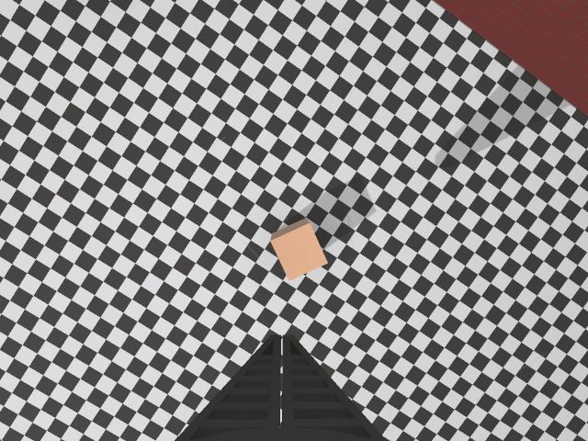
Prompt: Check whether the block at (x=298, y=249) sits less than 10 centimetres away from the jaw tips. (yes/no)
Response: yes

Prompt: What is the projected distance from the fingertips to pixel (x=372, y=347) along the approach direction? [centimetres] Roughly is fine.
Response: 10 centimetres

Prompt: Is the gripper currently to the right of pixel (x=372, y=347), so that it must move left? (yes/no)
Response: no

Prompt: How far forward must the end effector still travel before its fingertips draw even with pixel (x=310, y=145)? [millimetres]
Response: 100 millimetres

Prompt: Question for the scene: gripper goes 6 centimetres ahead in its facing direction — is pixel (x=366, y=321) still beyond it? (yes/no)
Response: yes

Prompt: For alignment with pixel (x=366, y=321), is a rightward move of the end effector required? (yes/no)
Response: yes

